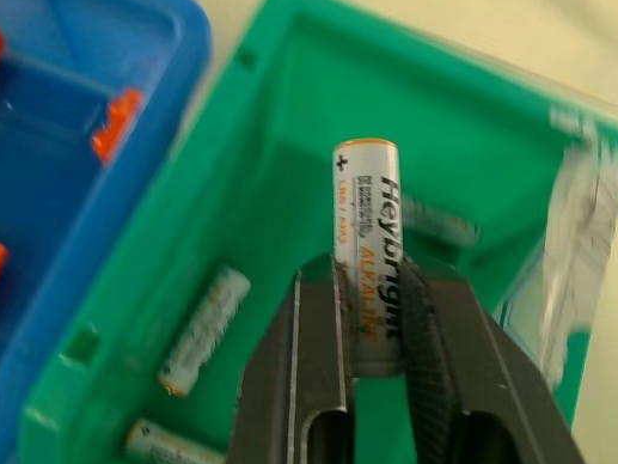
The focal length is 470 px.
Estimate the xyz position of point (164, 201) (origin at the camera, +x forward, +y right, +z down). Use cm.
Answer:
(11.1, -3.4, -0.7)

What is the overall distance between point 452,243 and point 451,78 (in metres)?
0.079

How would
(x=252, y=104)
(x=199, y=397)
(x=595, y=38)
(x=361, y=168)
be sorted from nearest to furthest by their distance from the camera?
(x=361, y=168) < (x=252, y=104) < (x=199, y=397) < (x=595, y=38)

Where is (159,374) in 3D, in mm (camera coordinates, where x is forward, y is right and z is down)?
(166, -53, 51)

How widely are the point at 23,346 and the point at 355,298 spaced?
8.5cm

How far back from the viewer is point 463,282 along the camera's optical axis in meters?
0.078

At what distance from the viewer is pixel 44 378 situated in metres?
0.095

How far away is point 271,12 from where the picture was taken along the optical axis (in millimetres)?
132

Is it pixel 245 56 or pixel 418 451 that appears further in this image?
pixel 245 56

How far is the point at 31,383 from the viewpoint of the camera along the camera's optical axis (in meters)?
0.115

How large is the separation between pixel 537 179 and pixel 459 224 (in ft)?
0.139

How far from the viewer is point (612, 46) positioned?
0.271 m

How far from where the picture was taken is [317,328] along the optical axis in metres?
0.067

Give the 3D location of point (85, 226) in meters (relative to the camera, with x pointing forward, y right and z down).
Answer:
(0.125, -0.060, -0.001)

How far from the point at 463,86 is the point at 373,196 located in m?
0.065

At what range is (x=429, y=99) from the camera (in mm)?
149

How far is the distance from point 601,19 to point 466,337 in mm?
291

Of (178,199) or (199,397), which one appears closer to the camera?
(178,199)

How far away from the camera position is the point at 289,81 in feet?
0.513

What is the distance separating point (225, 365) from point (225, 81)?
0.101m

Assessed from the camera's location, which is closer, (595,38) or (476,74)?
(476,74)

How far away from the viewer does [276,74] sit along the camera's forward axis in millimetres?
142

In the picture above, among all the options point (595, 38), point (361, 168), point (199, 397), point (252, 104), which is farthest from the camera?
point (595, 38)
